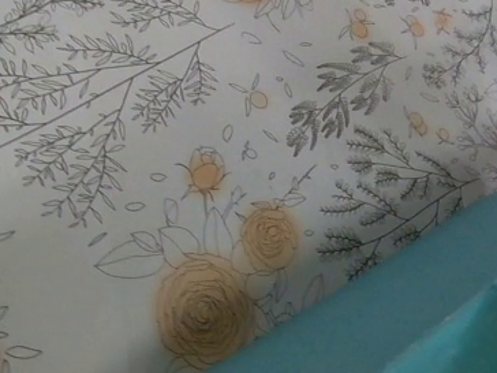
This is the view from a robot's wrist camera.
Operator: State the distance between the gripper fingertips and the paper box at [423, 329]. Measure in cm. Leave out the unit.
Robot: 3.3
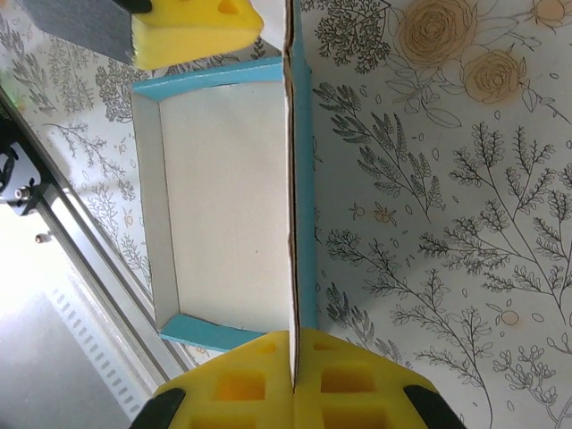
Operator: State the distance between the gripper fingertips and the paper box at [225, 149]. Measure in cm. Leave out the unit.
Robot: 19.1
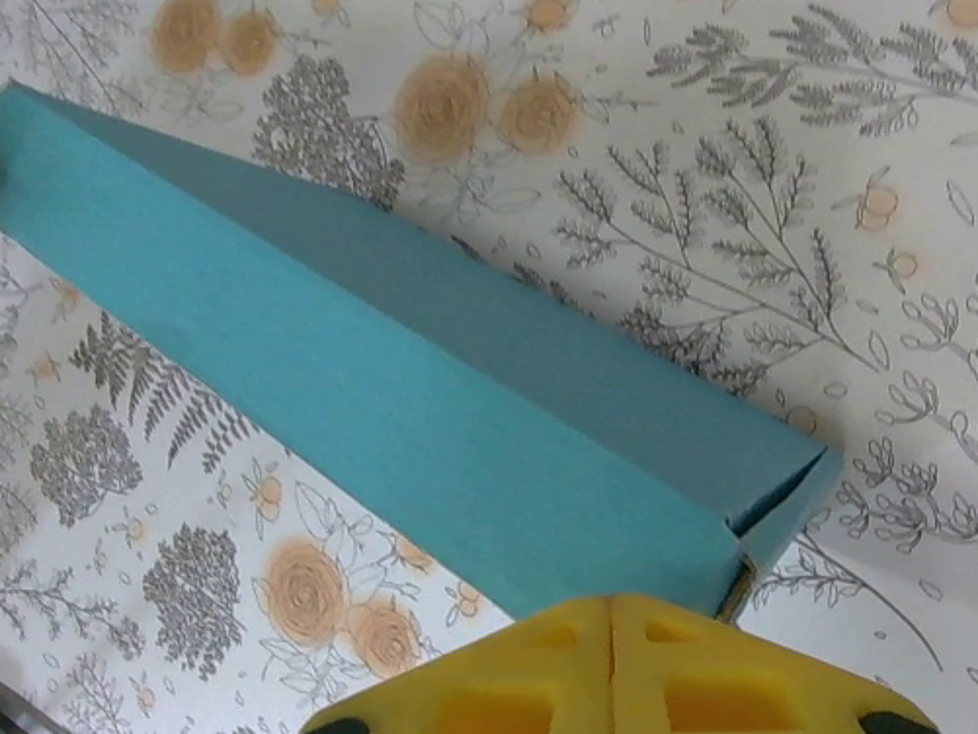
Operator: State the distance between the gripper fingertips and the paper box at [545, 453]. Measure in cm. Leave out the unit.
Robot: 3.3
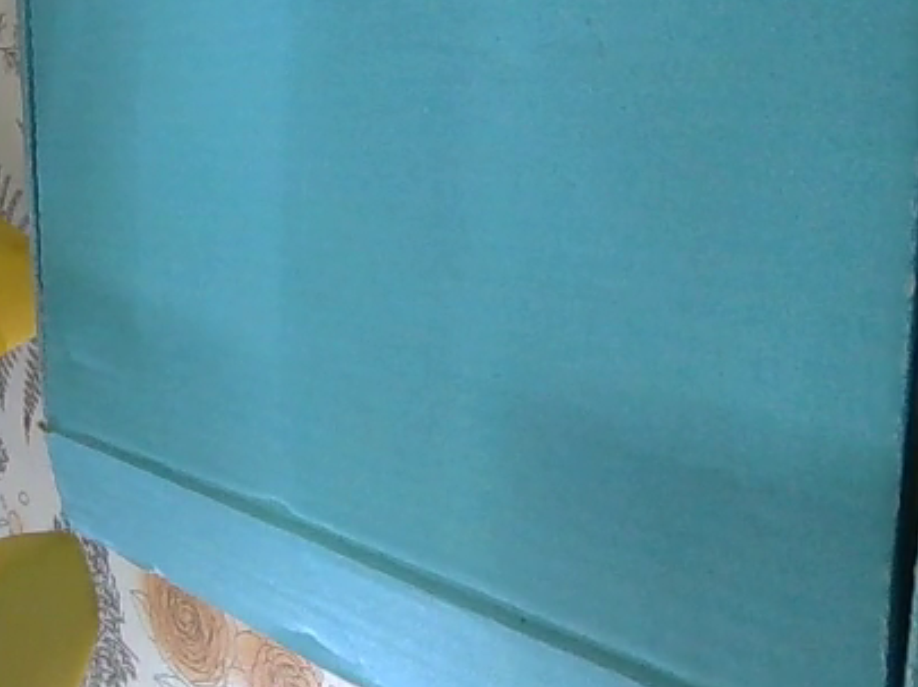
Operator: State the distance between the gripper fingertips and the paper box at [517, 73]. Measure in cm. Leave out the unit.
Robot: 6.3
